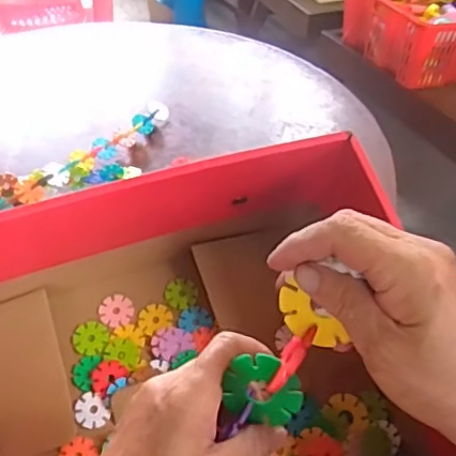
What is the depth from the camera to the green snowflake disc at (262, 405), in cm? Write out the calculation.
Opposite edges: (222, 393), (303, 393)
Real size parallel to the image plane ~ 4.3 cm
Size in the image = 303 - 222 = 81 px
Focal length ~ 610 px
Depth = focal length * real size / size in the image = 610 * 4.3 / 81 = 32.4 cm
